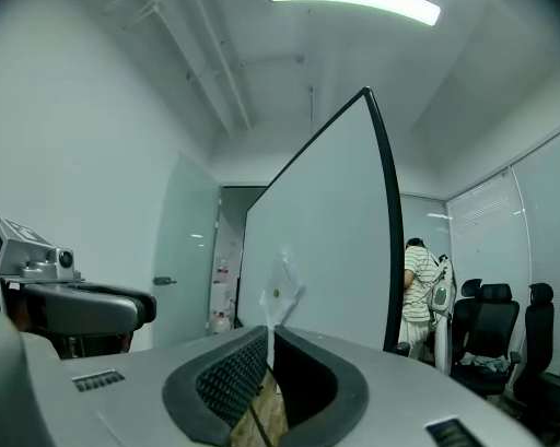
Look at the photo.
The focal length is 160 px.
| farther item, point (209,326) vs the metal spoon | Not in this picture |
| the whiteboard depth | 376 mm |
